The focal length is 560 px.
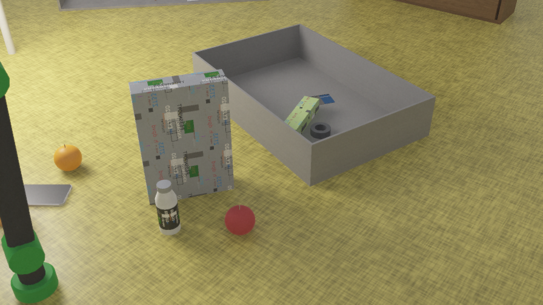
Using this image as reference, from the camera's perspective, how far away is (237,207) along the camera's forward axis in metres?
1.178

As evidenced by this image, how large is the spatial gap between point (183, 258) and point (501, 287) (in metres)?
0.627

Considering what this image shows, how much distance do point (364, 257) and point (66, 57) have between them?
131.4cm

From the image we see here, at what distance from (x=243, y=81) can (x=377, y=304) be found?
36.75 inches

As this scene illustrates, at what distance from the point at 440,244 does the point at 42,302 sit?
797 millimetres

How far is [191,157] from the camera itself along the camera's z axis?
1.237m

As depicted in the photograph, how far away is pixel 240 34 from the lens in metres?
2.081

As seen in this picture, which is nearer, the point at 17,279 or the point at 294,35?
the point at 17,279

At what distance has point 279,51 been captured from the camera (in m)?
1.853

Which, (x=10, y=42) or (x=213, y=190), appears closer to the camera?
(x=213, y=190)

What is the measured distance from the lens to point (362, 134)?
134.5 centimetres

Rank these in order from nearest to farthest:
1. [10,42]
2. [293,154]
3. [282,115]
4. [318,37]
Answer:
[293,154] → [282,115] → [318,37] → [10,42]

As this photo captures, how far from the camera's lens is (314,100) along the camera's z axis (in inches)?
62.44

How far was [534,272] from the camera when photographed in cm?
110.1

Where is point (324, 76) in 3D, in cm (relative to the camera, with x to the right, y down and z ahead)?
(17.0, -24.4, 179.1)

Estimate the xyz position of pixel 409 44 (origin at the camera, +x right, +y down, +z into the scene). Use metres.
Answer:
(0.494, -0.388, 1.997)

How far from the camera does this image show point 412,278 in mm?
1090
